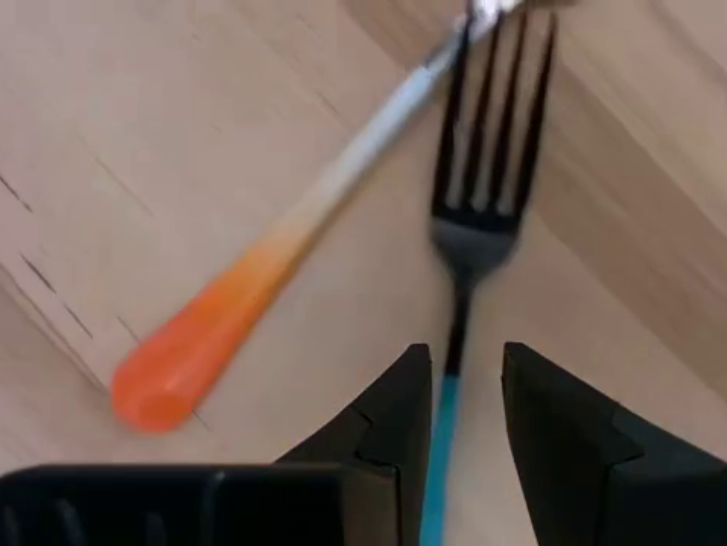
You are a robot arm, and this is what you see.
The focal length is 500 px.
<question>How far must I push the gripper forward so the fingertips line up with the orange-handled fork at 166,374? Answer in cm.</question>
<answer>About 1.0cm.</answer>
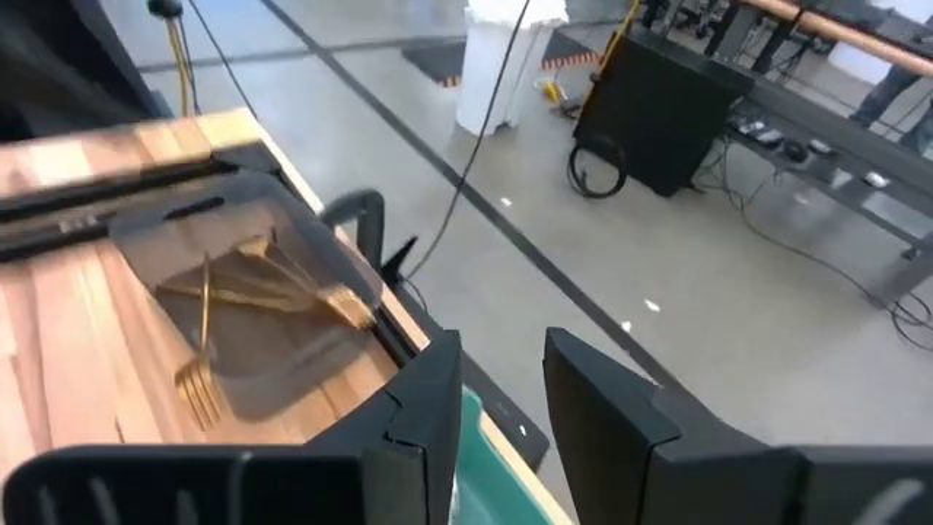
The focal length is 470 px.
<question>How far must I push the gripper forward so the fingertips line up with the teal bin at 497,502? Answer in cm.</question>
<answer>About 16.5cm.</answer>
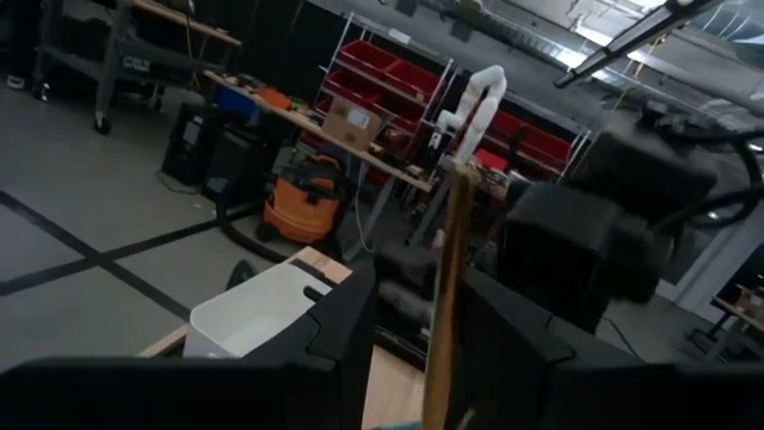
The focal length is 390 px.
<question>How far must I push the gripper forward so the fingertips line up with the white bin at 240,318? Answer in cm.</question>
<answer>About 30.3cm.</answer>
